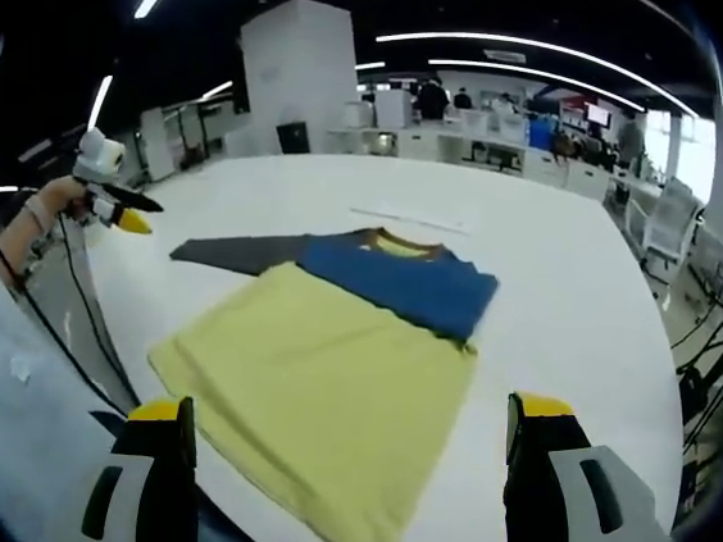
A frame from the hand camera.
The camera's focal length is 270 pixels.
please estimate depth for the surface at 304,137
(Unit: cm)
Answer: 269.0 centimetres
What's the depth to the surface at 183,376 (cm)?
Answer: 26.2 centimetres
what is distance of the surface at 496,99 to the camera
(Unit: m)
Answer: 4.505 metres
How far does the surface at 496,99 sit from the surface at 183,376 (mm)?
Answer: 6578 millimetres
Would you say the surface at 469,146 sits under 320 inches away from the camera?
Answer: yes
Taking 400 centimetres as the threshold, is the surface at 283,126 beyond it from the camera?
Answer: no
